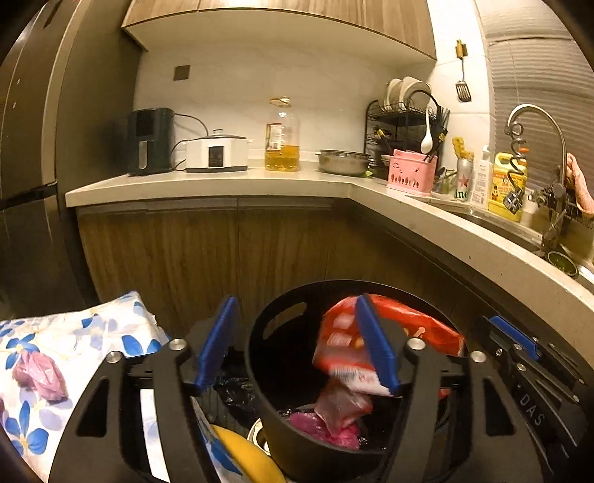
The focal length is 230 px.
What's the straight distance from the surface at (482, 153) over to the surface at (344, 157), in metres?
Approx. 0.611 metres

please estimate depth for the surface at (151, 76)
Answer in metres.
Approx. 0.803 metres

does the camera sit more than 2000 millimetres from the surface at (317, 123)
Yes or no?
No

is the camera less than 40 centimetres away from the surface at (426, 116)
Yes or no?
No

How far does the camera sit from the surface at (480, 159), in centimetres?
Approx. 60.4 centimetres

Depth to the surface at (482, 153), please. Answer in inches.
Approx. 23.2 inches

